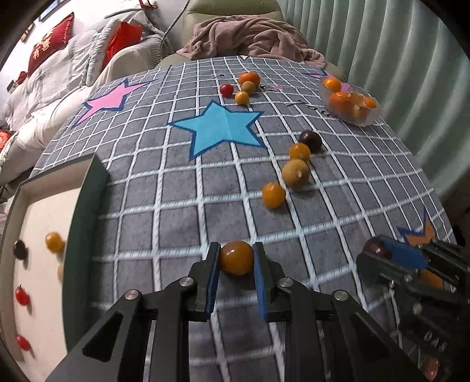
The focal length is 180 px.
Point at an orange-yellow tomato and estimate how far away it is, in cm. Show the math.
Position in the image: (273, 194)
Edges: (263, 186), (280, 203)
Size in the image = sqrt((280 - 263)^2 + (203 - 186)^2) = 24 px
Real size: about 2.0 cm
Distance = focal length * real size / size in the image = 180 * 2.0 / 24 = 15.0 cm
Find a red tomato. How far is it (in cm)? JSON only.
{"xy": [226, 89], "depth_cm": 25.4}
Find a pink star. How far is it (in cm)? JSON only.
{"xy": [113, 101], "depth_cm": 28.7}
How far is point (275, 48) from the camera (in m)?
0.616
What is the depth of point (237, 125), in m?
0.216
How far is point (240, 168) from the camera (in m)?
0.176
